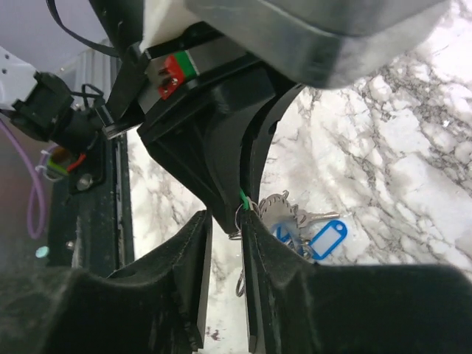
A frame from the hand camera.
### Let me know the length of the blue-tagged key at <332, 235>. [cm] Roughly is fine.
4 cm.

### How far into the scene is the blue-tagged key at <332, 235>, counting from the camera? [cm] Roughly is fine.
30 cm.

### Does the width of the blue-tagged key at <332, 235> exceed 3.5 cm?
Nope.

